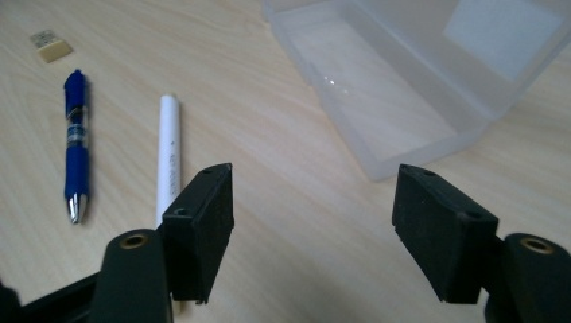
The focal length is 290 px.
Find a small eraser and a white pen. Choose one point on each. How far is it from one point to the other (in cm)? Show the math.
Small eraser: at (51, 45), depth ≈ 25.7 cm
White pen: at (169, 152), depth ≈ 17.7 cm
Gap in the image plane ≈ 16.8 cm
Depth gap = 25.7 - 17.7 = 8.0 cm
Distance = √(gap in the image plane² + depth gap²) = √(16.8² + 8.0²) = 18.6 cm
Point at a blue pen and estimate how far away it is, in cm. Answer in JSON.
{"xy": [77, 144], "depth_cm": 18.6}
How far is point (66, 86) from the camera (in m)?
0.224
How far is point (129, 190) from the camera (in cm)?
17.5
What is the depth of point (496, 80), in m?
0.193
